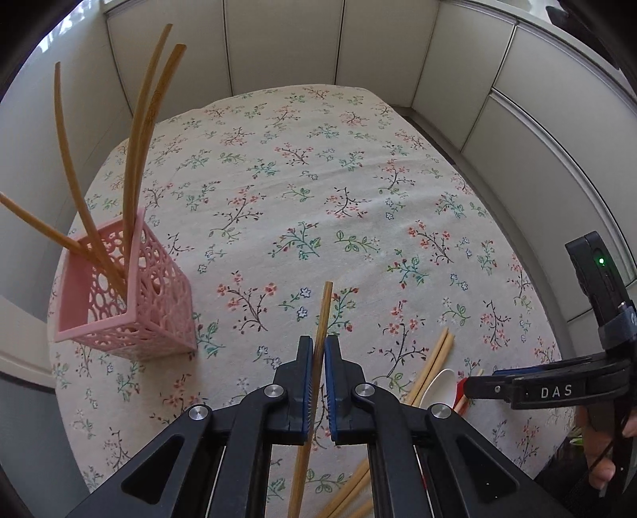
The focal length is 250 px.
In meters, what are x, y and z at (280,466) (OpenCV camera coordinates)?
(-0.031, 0.146, 0.151)

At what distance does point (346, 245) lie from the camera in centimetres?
24.1

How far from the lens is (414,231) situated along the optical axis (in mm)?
255

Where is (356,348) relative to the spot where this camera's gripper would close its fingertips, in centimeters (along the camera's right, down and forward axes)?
(3.1, 2.2, 6.8)

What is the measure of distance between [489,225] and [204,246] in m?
0.357

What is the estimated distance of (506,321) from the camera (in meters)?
0.217

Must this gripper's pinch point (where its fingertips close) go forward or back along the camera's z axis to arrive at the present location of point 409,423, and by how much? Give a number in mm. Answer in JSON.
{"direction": "back", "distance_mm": 62}

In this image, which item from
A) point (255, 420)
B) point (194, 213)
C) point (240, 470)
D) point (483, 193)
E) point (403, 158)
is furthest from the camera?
point (483, 193)

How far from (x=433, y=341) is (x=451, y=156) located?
3.262 ft

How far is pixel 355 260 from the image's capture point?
9.21 inches

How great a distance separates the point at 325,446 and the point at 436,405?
13.1 centimetres

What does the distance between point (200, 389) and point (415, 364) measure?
0.185 meters

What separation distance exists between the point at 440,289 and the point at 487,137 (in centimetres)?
79.7

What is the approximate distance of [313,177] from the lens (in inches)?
11.28

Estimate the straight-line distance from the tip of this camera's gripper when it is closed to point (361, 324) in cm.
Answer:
8.5

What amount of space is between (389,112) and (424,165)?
0.164 metres

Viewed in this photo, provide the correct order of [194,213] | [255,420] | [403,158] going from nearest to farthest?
[255,420] < [194,213] < [403,158]

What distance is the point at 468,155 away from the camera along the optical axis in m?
0.739

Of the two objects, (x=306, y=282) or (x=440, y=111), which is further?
(x=440, y=111)

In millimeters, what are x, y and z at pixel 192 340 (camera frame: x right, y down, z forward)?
(-105, 50, 178)

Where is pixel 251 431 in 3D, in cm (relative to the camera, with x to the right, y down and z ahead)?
(-2.0, 4.5, 6.1)

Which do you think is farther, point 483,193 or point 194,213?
point 483,193

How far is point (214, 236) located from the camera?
239 mm

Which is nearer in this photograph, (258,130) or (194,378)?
(194,378)

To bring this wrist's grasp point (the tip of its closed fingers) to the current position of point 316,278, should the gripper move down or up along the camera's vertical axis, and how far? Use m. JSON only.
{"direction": "up", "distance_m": 0.036}

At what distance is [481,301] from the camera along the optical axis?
0.740 ft

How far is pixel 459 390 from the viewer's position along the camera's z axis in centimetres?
17.5
